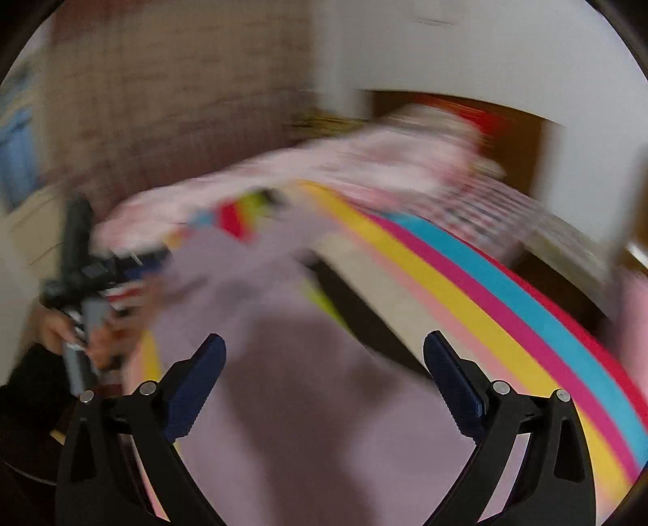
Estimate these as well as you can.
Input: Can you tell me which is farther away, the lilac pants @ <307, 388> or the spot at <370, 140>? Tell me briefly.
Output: The spot at <370, 140> is deeper.
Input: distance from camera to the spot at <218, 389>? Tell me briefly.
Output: Somewhere near 23.6 centimeters.
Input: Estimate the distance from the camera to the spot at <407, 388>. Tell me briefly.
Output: Somewhere near 22.6 centimeters.
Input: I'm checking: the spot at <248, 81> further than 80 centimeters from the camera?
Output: yes
